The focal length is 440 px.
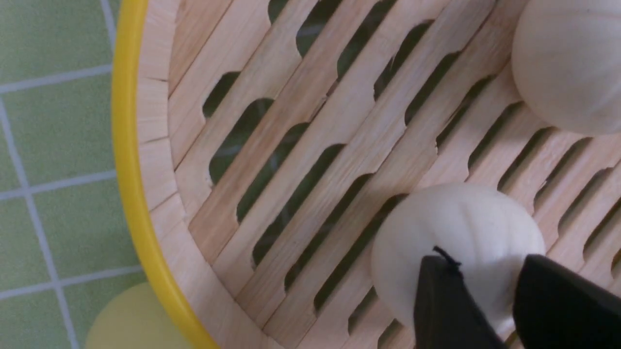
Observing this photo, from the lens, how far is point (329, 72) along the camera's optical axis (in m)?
0.142

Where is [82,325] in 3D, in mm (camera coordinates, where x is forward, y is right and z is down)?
(182, -95, 60)

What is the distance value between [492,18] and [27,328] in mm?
213

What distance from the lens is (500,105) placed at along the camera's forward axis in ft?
0.487

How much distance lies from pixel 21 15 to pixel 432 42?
0.488ft

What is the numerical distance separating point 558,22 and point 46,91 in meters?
0.175

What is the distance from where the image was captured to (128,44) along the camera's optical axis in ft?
0.343

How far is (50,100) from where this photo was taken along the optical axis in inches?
6.58

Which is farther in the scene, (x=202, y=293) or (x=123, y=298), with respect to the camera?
(x=123, y=298)

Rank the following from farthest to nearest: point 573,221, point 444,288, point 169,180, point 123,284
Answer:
1. point 123,284
2. point 573,221
3. point 169,180
4. point 444,288

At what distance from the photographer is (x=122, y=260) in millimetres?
178

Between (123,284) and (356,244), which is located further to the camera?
(123,284)

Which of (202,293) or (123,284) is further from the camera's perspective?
(123,284)

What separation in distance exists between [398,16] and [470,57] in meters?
0.028

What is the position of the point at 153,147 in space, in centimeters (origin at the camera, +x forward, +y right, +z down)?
(13.1, -4.7, -1.0)

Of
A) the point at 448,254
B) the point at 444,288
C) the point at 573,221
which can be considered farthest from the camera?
the point at 573,221

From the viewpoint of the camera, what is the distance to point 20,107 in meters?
0.167

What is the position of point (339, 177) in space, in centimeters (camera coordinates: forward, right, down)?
(14.9, 0.9, -0.1)

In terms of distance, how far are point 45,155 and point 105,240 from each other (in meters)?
0.040

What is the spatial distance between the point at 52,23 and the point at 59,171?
0.182ft

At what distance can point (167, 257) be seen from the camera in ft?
0.422

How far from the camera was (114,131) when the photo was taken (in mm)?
108

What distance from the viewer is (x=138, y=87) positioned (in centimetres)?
12.0
